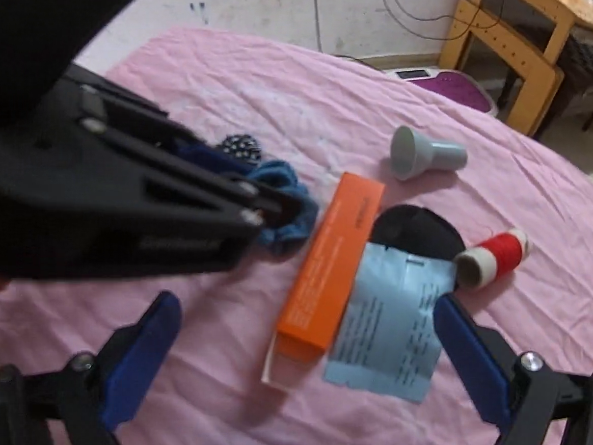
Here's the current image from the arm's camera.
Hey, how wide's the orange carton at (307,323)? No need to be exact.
2 cm
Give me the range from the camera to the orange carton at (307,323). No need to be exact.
12 cm
